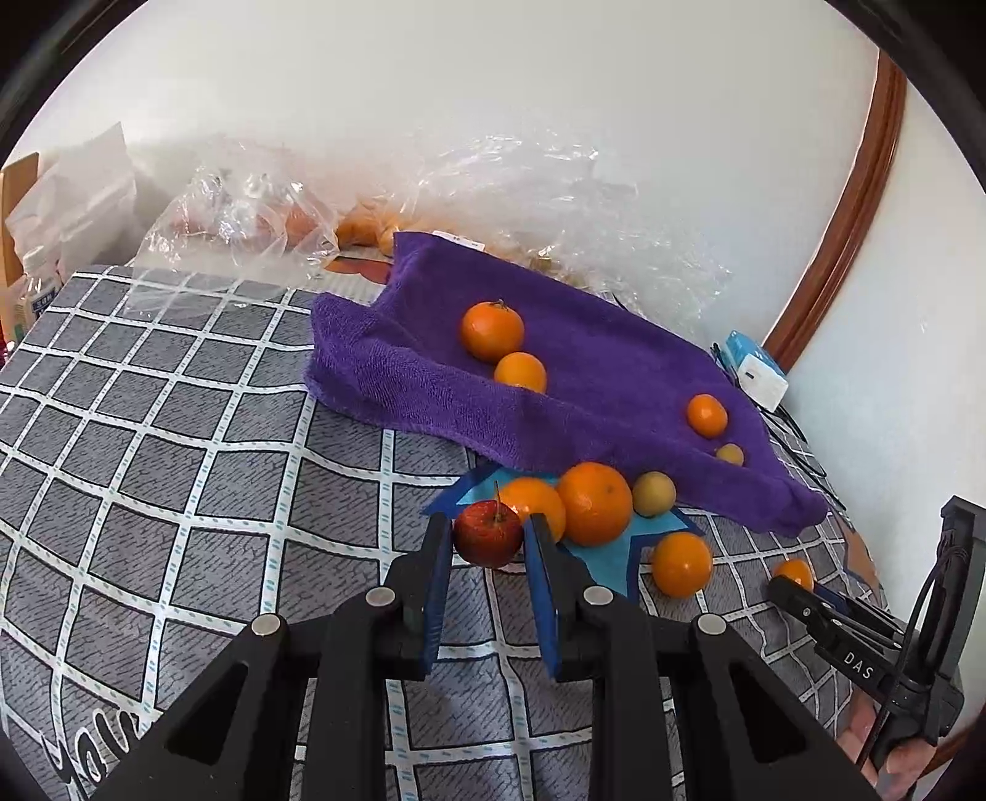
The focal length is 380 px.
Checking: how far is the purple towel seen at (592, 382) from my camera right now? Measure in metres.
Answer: Approx. 0.283 m.
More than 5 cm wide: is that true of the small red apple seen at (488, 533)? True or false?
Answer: False.
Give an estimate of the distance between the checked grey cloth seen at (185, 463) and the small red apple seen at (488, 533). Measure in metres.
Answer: Approx. 0.131 m.
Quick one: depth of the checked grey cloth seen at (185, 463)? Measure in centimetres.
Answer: Approx. 12.4 cm.
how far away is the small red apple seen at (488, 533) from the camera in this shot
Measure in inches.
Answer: Approx. 4.4 in.
